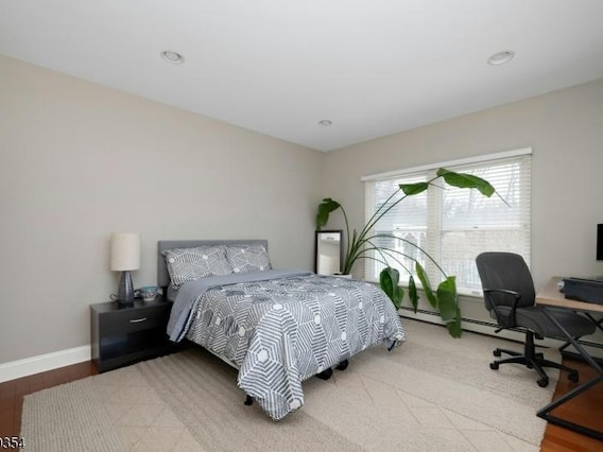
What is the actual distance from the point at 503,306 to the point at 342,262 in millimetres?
2485

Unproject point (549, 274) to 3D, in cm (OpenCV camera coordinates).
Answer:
(244, 48, 301)

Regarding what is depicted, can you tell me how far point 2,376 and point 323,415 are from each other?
2.49 meters

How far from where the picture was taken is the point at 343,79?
112 inches

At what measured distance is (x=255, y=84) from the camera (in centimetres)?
294

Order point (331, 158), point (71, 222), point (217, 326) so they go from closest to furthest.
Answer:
point (217, 326), point (71, 222), point (331, 158)

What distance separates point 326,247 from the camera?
194 inches

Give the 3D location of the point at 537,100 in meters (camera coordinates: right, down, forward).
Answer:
(2.39, -1.27, 3.09)

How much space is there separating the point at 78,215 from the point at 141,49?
1543 millimetres

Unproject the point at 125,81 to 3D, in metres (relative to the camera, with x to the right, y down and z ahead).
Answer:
(-1.62, -1.34, 2.91)

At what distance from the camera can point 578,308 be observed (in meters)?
1.71

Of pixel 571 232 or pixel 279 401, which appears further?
pixel 571 232

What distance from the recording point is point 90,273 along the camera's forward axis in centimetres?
290

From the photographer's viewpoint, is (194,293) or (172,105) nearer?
(194,293)

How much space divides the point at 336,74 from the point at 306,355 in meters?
2.33

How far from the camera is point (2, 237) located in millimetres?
2486

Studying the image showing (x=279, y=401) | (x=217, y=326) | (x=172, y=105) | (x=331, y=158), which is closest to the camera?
(x=279, y=401)

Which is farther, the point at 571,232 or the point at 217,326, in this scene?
the point at 571,232

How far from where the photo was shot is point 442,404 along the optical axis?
6.80 ft

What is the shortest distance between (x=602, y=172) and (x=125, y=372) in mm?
4447

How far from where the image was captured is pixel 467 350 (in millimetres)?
3017

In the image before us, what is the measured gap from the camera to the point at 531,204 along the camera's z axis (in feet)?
10.3

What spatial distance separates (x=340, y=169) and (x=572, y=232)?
3.02 m
